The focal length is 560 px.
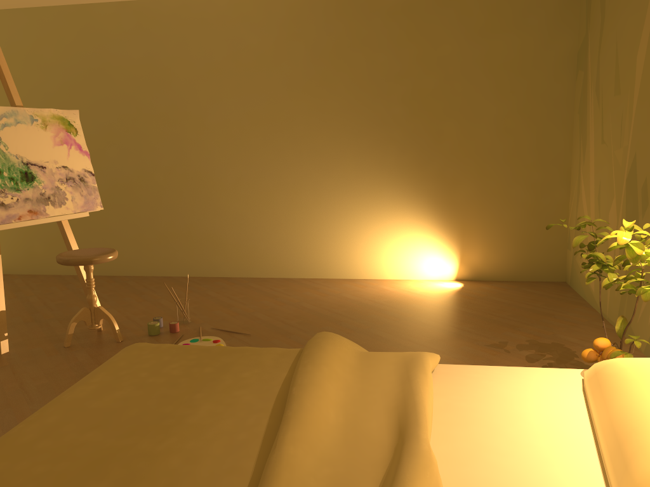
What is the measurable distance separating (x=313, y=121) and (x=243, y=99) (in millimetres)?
632

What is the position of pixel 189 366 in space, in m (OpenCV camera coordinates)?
(-0.46, 0.42, 1.92)

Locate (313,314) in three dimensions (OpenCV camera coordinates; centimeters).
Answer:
(-8, 49, 390)

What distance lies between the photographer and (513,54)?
4.38m

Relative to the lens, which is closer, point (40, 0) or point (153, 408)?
point (153, 408)

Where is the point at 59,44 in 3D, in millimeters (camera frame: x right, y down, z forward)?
(-2323, -1745, 4935)

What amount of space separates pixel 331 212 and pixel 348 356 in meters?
2.96

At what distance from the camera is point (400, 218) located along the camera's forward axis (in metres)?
4.74

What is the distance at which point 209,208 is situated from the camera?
4989 mm

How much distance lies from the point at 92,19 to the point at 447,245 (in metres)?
3.60

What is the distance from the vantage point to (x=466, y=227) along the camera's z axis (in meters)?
4.67

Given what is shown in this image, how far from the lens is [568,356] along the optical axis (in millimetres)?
3049

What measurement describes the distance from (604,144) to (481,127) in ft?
3.43

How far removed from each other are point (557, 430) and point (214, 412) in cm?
94

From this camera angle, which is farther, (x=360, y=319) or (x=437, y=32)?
(x=437, y=32)

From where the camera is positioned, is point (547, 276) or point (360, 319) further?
point (547, 276)

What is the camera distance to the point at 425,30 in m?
4.45

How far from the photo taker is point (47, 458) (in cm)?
137

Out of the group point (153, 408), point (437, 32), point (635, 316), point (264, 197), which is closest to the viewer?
point (153, 408)

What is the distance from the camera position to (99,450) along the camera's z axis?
4.61ft

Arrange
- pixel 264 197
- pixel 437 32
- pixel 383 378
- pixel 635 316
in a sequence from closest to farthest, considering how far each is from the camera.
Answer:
pixel 383 378 → pixel 635 316 → pixel 437 32 → pixel 264 197

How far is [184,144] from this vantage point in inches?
194

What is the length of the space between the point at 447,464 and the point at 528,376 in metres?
0.63
